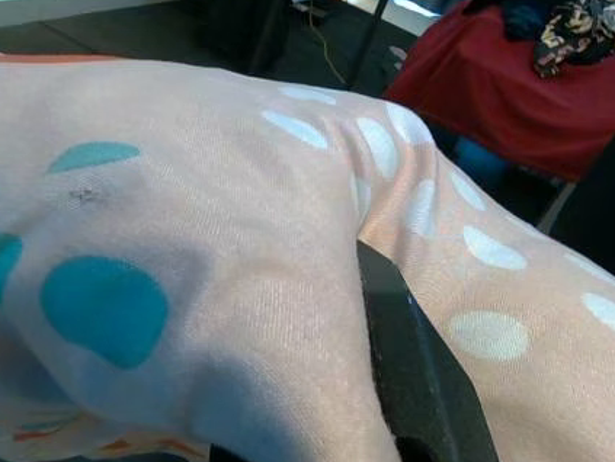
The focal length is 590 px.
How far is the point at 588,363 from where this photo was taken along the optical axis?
0.10 m

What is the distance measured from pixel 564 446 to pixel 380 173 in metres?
0.06

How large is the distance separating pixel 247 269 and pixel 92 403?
2.5 cm

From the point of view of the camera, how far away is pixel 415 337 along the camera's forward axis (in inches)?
2.90

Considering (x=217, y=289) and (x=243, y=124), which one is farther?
(x=243, y=124)

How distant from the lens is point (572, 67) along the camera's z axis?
1298 mm

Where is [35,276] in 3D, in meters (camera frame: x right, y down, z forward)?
(-0.032, 0.005, 0.070)

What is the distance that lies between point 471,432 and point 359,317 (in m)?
0.02

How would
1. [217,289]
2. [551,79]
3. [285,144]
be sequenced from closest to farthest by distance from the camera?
1. [217,289]
2. [285,144]
3. [551,79]

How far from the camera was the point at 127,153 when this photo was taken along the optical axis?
76 millimetres

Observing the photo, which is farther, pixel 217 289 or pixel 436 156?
pixel 436 156

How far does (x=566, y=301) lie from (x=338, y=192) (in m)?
0.05

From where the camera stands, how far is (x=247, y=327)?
2.40 inches

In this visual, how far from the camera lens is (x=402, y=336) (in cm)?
7.3

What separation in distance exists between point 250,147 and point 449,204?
65 mm

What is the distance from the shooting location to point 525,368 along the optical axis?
0.10m

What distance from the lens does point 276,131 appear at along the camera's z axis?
0.300 ft

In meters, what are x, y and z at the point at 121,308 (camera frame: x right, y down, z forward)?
(-0.021, 0.009, 0.066)

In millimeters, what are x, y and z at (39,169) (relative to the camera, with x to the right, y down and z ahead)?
(-37, -8, 79)

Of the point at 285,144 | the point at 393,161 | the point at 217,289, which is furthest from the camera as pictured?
the point at 393,161

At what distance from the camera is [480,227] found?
132mm
